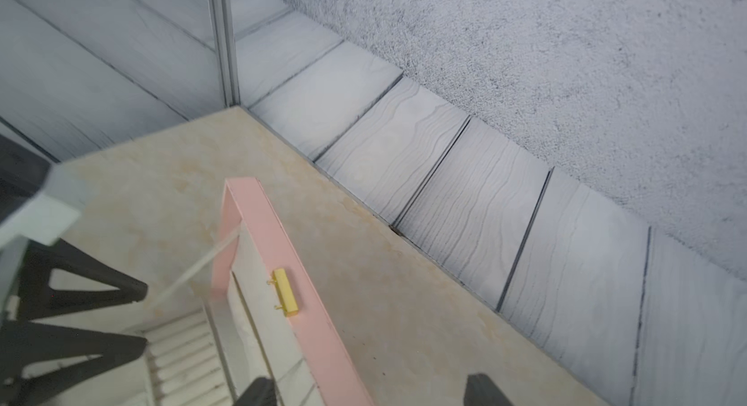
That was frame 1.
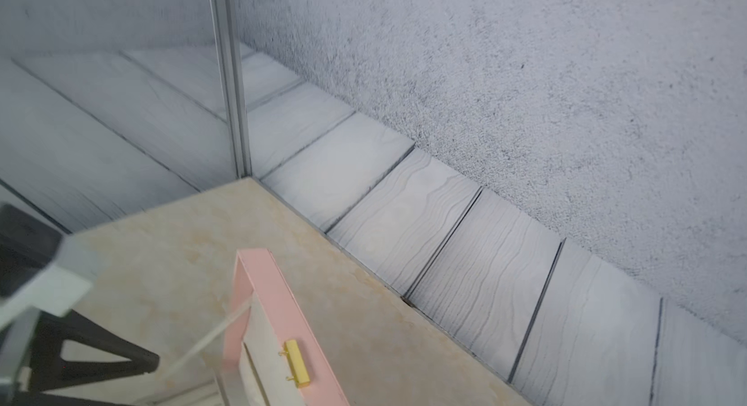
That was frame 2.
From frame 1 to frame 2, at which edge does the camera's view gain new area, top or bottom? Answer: Top
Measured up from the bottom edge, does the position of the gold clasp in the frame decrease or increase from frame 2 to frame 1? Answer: Increase
